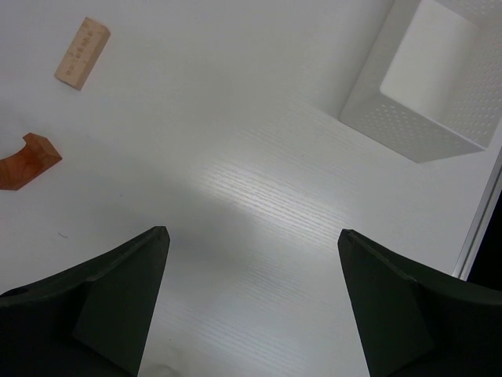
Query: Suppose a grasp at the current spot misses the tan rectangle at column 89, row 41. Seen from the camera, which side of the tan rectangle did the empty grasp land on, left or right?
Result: right
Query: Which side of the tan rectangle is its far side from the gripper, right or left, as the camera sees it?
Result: left
